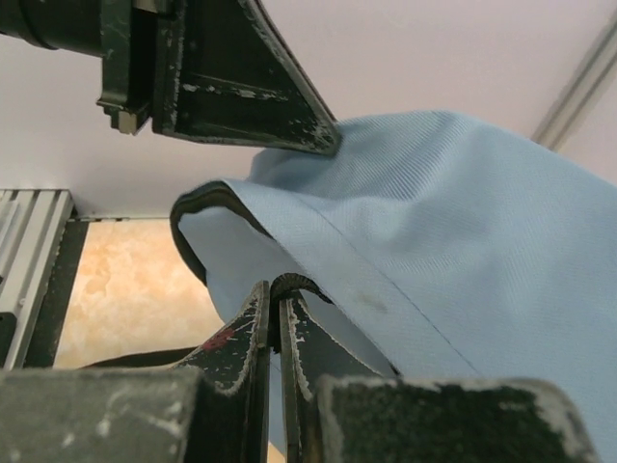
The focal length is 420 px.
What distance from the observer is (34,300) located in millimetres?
489

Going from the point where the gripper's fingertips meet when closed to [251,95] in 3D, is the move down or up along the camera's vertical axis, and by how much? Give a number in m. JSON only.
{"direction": "up", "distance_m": 0.081}

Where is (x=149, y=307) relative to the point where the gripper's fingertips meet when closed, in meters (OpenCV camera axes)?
(-0.186, 0.072, 0.358)

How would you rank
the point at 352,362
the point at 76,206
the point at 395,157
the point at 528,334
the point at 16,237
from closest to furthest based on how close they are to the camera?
the point at 352,362 < the point at 528,334 < the point at 395,157 < the point at 16,237 < the point at 76,206

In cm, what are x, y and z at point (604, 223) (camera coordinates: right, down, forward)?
(9.7, -0.3, 14.0)

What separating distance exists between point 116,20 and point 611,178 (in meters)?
0.637

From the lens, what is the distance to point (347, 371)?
0.075 meters

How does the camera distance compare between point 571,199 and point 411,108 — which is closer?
point 571,199

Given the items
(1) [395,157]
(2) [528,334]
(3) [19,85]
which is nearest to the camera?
(2) [528,334]

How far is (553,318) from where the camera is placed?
0.432 feet

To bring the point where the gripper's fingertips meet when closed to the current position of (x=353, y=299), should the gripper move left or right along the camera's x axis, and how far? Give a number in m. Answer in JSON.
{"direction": "right", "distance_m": 0.024}

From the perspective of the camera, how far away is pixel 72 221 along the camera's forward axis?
23.32 inches

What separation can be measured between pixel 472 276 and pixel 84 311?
488 millimetres

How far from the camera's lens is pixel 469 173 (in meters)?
0.153

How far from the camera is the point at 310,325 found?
103 mm

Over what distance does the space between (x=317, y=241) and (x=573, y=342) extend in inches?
3.30

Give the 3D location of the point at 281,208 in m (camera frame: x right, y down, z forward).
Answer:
(-0.009, -0.008, 0.143)

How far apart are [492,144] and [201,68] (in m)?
0.119

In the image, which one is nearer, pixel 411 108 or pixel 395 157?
pixel 395 157

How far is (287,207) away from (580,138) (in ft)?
2.069

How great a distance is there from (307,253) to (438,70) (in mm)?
499

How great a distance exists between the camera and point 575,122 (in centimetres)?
61.5

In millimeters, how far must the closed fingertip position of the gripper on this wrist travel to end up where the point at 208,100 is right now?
91

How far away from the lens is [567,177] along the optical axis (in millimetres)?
149

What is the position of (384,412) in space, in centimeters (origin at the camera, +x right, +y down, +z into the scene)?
(0.6, 1.4, 3.3)

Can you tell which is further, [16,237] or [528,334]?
[16,237]

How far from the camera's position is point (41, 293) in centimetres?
50.3
